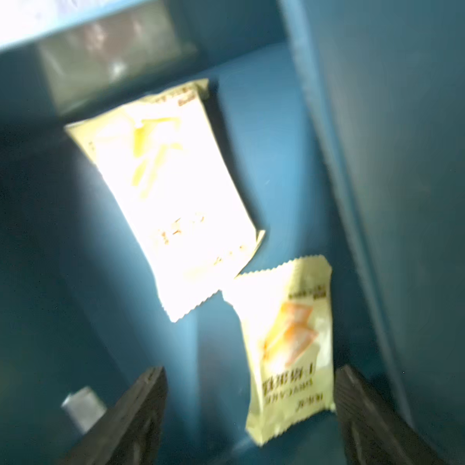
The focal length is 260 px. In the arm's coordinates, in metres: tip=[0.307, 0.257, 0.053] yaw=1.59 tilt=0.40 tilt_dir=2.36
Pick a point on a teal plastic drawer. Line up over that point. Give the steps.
Teal plastic drawer: at (271, 133)
Going straight down, the gripper lands at: (228, 319)
Error right in the picture ~ 0.021 m
Error up in the picture ~ 0.087 m
Picture right, in the arm's axes = (cos(yaw), sin(yaw)) = (cos(1.59), sin(1.59)) = (-0.019, 1.000)
Picture up, in the arm's axes = (-sin(yaw), cos(yaw)) = (-1.000, -0.019)
Move = error right * picture right + error up * picture up = 0.021 * (-0.019, 1.000) + 0.087 * (-1.000, -0.019) = (-0.087, 0.019) m
Goal = tip + move = (0.307, 0.257) + (-0.087, 0.019) = (0.220, 0.276) m
Length of the move = sqrt((-0.087)**2 + 0.019**2) = 0.089 m
Lined up already (within 0.02 m)? 0.089 >= 0.02, so no
